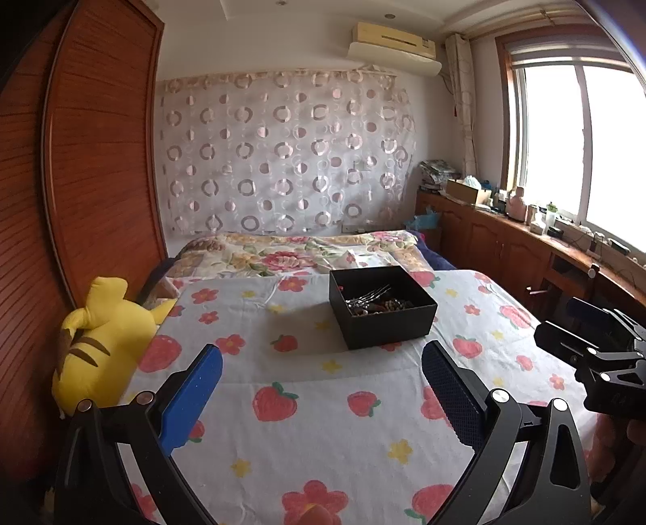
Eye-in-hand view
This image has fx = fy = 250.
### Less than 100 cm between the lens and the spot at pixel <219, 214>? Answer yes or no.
no

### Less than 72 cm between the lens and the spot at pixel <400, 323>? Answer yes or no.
yes

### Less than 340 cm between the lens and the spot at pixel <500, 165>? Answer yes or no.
yes

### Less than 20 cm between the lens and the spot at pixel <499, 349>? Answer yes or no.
no

